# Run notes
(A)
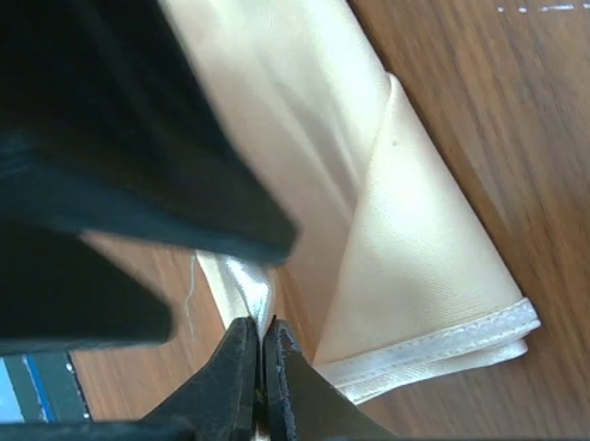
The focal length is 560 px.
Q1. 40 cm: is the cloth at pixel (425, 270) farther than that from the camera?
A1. no

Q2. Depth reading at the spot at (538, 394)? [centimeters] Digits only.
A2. 15.1

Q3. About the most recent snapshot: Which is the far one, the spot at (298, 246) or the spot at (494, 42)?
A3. spot at (298, 246)

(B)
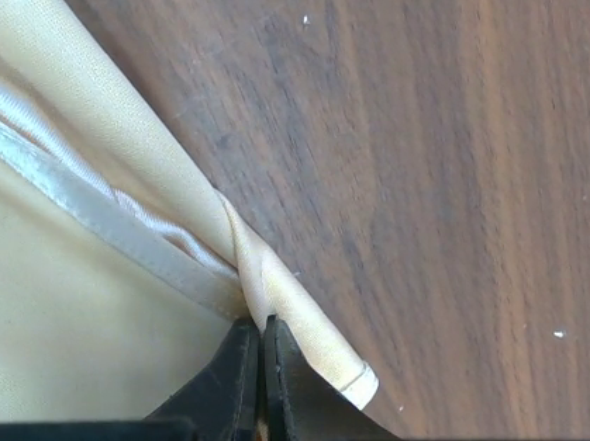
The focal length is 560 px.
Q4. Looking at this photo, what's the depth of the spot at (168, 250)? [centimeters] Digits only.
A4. 13.7

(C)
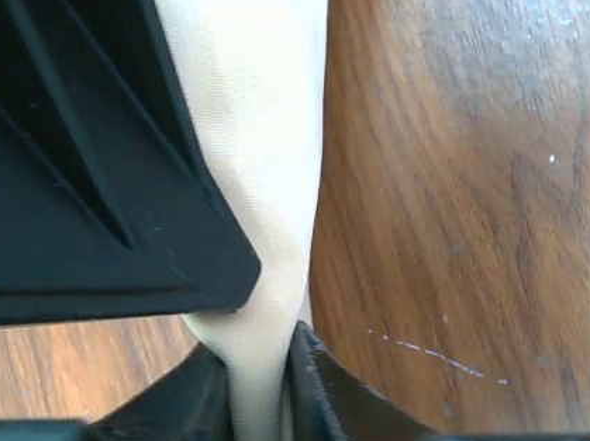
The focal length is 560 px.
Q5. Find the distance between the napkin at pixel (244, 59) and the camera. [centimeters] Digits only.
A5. 14.1

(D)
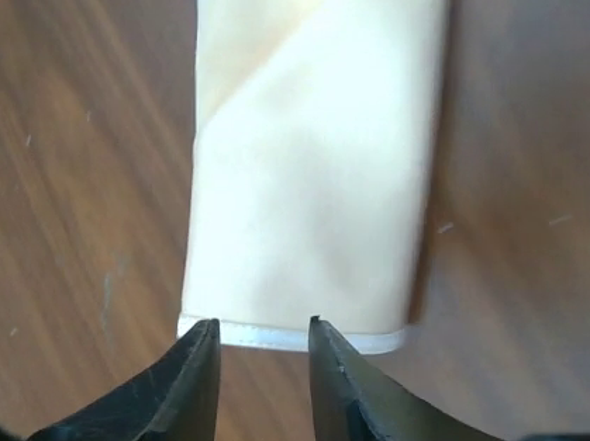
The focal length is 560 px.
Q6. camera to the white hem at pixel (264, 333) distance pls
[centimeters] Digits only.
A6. 19.7

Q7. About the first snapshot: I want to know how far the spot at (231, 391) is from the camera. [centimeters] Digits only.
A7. 9.1

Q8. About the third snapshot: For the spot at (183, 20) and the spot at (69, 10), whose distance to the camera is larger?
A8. spot at (183, 20)

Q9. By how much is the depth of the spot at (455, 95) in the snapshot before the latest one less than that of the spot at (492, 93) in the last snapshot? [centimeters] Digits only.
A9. 2.9

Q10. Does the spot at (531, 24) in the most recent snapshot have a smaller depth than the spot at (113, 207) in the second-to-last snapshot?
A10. no

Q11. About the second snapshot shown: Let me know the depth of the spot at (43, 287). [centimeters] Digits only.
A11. 13.3

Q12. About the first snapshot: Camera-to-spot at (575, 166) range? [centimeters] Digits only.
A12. 13.6

